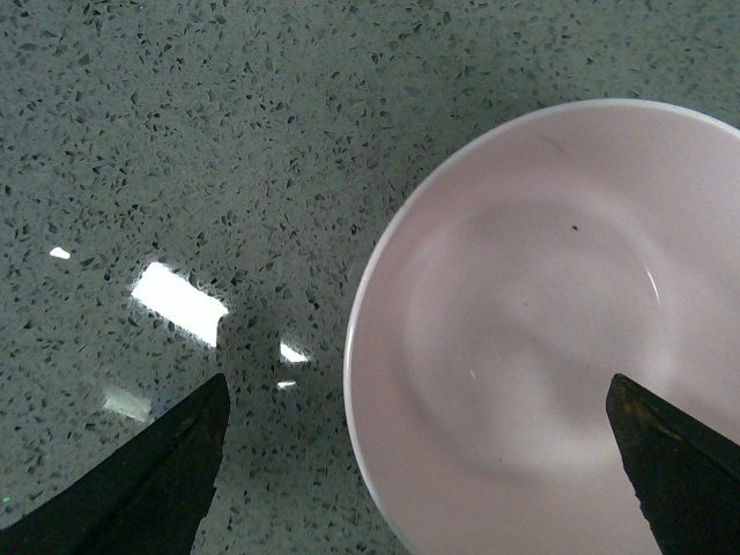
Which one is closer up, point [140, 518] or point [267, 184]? point [140, 518]
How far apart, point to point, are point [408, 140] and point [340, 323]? about 57 mm
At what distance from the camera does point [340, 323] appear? about 135 mm
